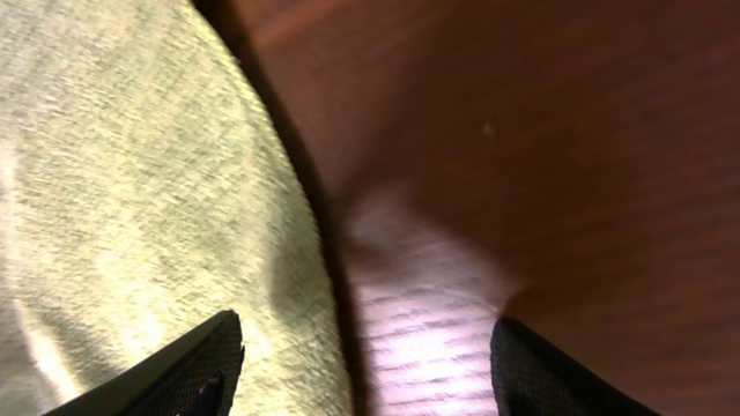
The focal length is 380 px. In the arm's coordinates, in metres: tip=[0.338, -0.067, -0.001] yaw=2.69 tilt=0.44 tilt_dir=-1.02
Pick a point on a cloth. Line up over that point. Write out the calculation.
Cloth: pixel (157, 236)
Going straight down, the gripper lands at: (382, 320)
Gap right in the image ≈ -0.084 m
Gap up in the image ≈ 0.017 m
Image right, in the arm's axes = (cos(yaw), sin(yaw)) = (cos(2.69), sin(2.69)) = (-0.900, 0.436)
Image up, in the arm's axes = (-sin(yaw), cos(yaw)) = (-0.436, -0.900)
Move = gap right * image right + gap up * image up = -0.084 * (-0.900, 0.436) + 0.017 * (-0.436, -0.900) = (0.068, -0.052) m
New position = tip + move = (0.338, -0.067) + (0.068, -0.052) = (0.406, -0.119) m
Distance to move = sqrt(0.068^2 + (-0.052)^2) = 0.086 m
Lined up before moving (within 0.02 m)? 0.086 >= 0.02, so no
